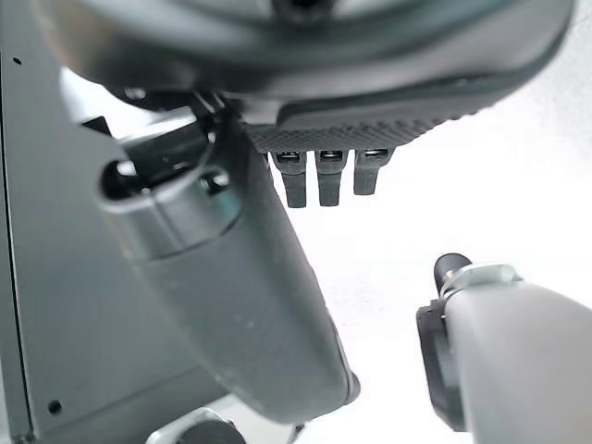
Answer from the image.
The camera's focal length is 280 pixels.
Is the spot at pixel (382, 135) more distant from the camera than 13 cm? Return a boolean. False
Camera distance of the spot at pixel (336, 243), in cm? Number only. 56.5
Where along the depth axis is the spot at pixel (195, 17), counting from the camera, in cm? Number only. 4.2
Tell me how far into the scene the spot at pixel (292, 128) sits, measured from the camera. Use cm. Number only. 6.8
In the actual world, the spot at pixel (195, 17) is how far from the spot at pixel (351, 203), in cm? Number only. 53.0
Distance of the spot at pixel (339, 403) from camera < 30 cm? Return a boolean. True
